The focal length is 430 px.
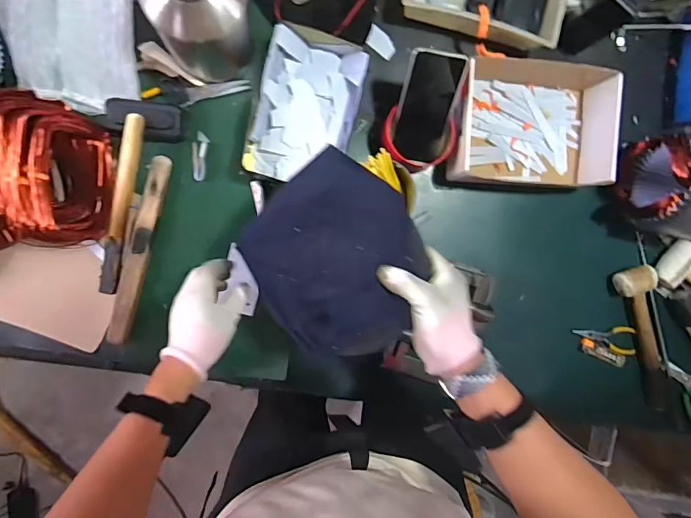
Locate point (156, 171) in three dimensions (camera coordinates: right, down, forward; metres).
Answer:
(-0.279, -0.128, 0.630)

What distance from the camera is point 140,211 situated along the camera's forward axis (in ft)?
2.054

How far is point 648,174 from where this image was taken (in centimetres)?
68.6

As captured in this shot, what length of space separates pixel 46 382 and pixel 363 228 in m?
1.440

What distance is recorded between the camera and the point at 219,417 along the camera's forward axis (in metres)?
1.527

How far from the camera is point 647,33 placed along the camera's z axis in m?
0.728

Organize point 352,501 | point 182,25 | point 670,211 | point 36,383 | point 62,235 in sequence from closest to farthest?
point 352,501 < point 182,25 < point 62,235 < point 670,211 < point 36,383

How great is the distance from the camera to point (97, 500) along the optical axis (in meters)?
0.390

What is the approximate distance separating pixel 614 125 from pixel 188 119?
64.8 cm

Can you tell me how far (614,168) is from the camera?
0.650 metres

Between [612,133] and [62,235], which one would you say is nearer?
[62,235]

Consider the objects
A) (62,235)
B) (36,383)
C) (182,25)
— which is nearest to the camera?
(182,25)

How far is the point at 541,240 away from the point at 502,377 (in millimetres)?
380

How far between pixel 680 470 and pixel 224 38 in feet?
5.379

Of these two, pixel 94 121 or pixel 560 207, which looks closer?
pixel 94 121

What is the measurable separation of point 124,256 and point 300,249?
312 millimetres

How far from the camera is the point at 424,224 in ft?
2.346

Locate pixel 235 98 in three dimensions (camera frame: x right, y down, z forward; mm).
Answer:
(-168, -243, 651)

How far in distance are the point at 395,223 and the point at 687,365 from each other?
70.2 cm

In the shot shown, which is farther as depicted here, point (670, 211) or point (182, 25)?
point (670, 211)

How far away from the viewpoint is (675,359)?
30.45 inches

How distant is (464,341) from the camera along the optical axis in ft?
1.438

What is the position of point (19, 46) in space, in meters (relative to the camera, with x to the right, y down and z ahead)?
(-0.430, -0.280, 0.564)
